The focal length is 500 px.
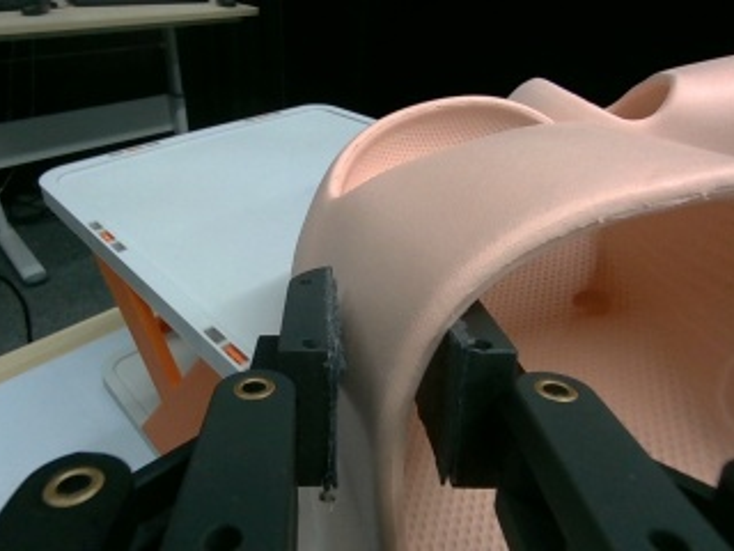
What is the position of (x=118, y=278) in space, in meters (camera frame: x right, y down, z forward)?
(-0.124, 0.002, 0.239)

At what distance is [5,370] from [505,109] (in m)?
0.441

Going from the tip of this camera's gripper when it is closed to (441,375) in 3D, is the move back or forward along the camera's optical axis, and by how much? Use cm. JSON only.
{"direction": "back", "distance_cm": 3.1}

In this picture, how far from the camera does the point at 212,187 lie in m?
0.288

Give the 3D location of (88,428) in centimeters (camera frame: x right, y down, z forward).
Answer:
(-20.0, 11.0, 34.2)

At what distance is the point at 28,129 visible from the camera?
1.631 m

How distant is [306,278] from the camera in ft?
0.346

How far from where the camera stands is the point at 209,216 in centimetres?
25.9

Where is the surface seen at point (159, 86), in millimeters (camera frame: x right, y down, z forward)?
(-872, -796, 2027)

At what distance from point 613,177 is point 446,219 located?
2.7cm

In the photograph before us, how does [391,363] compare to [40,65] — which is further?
[40,65]

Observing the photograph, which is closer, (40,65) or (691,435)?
(691,435)

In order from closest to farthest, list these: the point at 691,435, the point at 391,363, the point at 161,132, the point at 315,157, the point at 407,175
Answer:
1. the point at 391,363
2. the point at 407,175
3. the point at 691,435
4. the point at 315,157
5. the point at 161,132

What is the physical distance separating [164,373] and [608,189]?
0.220 m

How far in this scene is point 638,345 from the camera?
178 millimetres

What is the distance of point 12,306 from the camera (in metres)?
1.422

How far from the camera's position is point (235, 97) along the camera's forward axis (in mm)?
2541

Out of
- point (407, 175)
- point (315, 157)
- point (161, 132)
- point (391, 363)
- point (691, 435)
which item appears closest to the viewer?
point (391, 363)

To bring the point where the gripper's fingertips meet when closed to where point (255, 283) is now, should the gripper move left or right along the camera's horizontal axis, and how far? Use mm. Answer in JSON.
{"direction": "left", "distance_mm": 50}

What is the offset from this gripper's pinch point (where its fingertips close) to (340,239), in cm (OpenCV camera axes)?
(-0.8, -1.6, 1.0)

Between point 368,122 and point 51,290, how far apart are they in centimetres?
149.4

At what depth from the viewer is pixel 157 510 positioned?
0.064 m

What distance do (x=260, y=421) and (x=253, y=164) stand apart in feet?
0.921

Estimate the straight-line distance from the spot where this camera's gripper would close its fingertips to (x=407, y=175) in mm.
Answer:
31

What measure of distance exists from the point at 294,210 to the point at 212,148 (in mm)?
108

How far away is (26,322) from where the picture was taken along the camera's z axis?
1375 millimetres

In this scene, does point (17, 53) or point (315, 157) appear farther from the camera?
point (17, 53)
